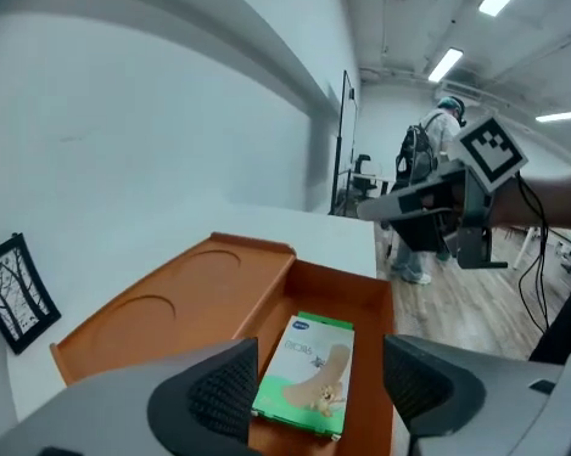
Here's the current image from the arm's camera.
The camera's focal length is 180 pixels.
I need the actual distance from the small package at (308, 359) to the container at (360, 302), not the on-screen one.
11.9 cm
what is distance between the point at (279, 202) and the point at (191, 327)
121.5 cm
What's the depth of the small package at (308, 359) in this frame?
14.4 cm
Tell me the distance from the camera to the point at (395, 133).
394.4 cm
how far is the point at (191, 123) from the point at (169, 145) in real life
11.7 cm
